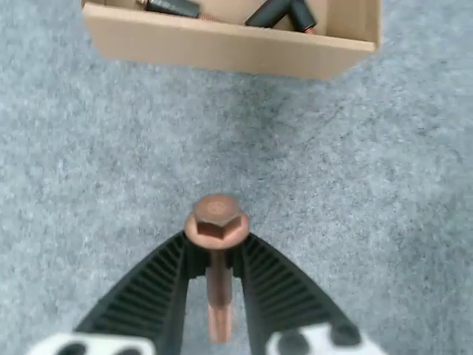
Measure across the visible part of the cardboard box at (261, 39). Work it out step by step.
Physical size ≈ 19.3 cm
Edges: (92, 39), (379, 39)
Size in pixels = 379 - 92 = 287 px
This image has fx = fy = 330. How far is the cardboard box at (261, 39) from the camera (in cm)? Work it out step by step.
Depth = focal length · physical size / size in pixels = 330 · 19.3 / 287 = 22.2 cm
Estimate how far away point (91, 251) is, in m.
0.25
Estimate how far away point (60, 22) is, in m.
0.25
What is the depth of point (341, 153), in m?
0.29
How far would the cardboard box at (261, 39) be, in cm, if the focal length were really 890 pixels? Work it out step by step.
Depth = focal length · physical size / size in pixels = 890 · 19.3 / 287 = 59.9 cm
